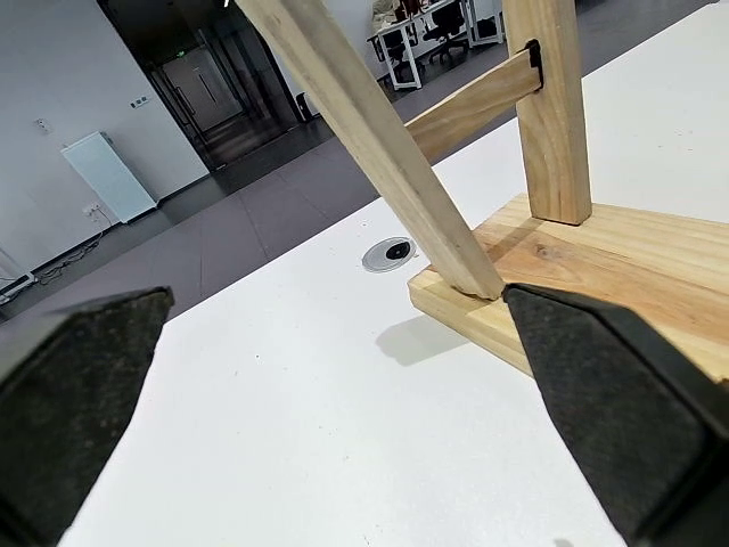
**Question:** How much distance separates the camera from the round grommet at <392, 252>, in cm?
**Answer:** 41.8 cm

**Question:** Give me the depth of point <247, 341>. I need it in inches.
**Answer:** 15.5 in

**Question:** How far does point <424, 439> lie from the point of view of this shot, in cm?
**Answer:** 21.1 cm

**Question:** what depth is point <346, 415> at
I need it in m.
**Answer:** 0.251 m

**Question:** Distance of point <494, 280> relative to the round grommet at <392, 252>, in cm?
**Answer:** 19.5 cm

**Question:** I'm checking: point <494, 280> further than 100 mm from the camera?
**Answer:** Yes

